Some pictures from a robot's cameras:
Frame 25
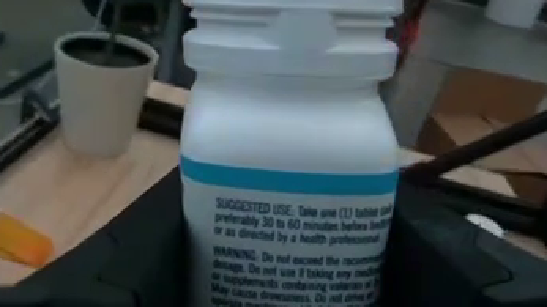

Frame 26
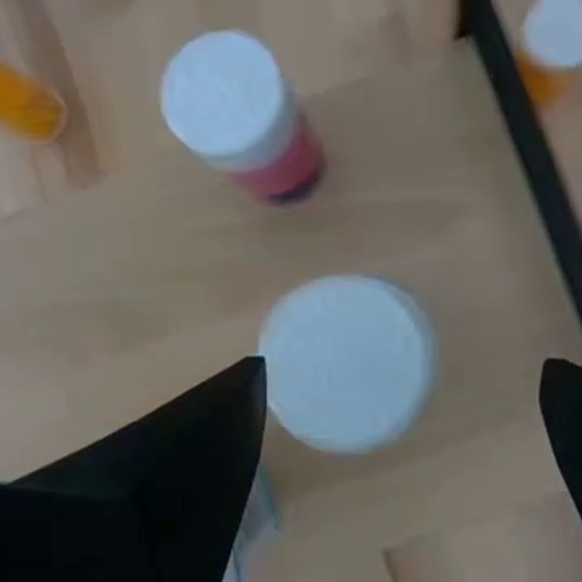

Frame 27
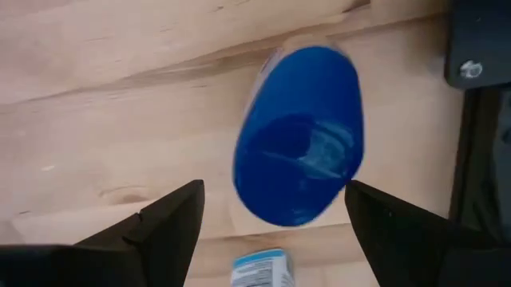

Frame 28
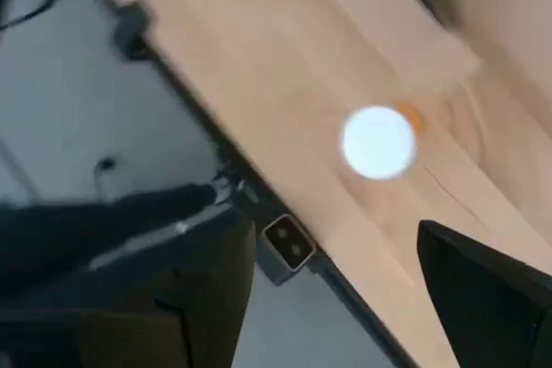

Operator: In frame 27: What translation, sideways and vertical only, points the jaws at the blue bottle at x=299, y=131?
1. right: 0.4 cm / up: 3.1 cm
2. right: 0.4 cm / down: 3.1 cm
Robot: 1
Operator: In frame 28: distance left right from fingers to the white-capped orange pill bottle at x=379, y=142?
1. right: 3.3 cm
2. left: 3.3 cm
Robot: 1
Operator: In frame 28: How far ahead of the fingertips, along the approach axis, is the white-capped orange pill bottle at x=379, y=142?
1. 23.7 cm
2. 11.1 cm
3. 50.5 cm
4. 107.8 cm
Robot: 2
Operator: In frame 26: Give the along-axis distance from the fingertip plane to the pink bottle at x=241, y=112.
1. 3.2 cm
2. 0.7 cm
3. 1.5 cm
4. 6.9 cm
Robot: 4
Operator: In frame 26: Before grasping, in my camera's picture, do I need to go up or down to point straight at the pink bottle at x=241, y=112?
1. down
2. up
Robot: 2
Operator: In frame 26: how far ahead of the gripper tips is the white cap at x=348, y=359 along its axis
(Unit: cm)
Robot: 2.1 cm.
